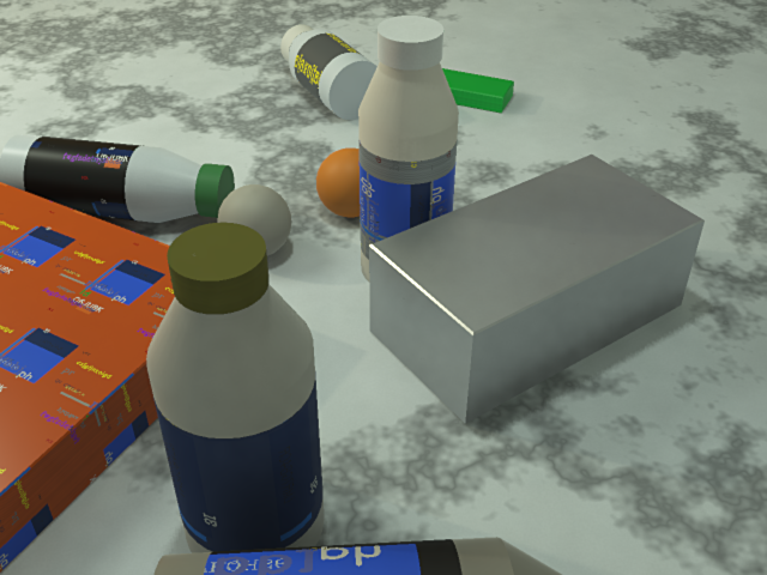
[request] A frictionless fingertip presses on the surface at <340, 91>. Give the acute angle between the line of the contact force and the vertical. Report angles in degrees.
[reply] about 90 deg
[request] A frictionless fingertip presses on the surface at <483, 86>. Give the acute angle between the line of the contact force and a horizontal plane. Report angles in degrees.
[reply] about 89 deg
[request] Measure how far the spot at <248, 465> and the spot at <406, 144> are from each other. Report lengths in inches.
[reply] about 7.1 inches
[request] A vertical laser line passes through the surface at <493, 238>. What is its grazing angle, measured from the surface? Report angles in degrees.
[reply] about 90 deg
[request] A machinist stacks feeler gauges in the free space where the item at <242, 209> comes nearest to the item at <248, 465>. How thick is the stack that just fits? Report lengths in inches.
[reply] about 5.3 inches
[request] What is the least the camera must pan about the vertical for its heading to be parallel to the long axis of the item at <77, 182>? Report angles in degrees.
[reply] about 80 deg
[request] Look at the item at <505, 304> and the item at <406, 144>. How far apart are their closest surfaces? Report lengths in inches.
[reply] about 0.4 inches
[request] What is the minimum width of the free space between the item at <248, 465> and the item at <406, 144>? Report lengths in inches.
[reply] about 5.0 inches
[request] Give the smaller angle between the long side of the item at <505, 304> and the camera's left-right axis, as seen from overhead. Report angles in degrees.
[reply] about 35 deg
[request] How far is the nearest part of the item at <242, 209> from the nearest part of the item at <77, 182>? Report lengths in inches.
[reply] about 0.2 inches
